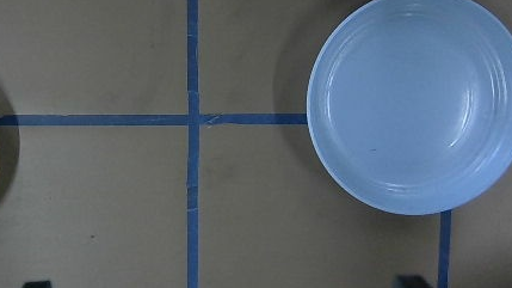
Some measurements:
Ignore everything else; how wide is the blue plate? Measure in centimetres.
19.8cm.
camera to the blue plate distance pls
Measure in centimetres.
51.0cm.
